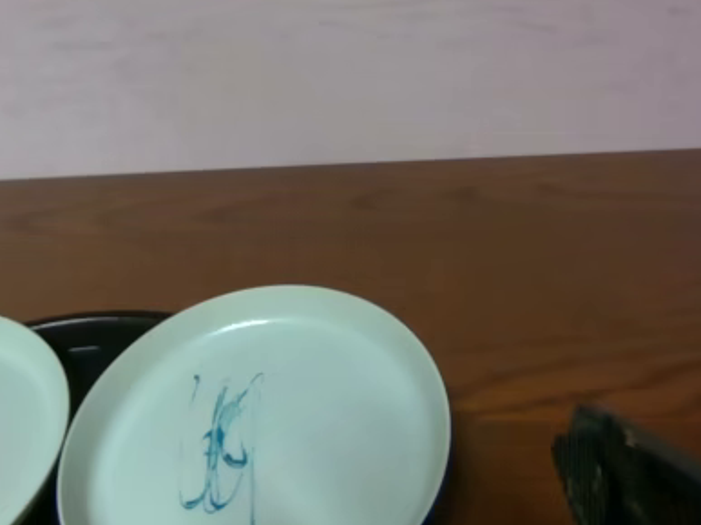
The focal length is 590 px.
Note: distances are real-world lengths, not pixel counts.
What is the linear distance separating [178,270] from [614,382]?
0.29 meters

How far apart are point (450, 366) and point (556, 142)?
34.8 centimetres

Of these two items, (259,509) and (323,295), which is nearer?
(259,509)

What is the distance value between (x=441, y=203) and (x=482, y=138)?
0.397 ft

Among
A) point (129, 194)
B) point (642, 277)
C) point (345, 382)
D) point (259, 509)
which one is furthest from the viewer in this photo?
point (129, 194)

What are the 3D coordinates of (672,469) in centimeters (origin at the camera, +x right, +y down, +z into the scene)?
(3.8, 2.5, 7.9)

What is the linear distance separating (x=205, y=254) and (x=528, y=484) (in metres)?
0.28

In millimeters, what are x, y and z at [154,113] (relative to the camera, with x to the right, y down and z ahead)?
(-198, -151, 569)

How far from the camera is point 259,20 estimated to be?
532mm

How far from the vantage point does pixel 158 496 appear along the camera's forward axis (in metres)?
0.25

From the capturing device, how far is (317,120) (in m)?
0.58

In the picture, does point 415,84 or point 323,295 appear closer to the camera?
point 323,295

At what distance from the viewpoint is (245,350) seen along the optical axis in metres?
0.32

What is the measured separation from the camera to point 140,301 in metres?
0.41

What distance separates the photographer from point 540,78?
58.0cm

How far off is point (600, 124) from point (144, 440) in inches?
20.56

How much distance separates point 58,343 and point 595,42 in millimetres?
520

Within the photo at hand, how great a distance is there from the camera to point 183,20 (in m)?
0.53

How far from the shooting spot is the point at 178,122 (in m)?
0.57

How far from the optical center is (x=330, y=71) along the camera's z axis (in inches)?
22.11

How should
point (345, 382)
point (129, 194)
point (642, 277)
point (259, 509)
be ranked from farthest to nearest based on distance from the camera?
point (129, 194), point (642, 277), point (345, 382), point (259, 509)

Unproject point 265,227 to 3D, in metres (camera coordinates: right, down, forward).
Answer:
(-0.073, -0.030, 0.496)

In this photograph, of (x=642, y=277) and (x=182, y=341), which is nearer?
(x=182, y=341)
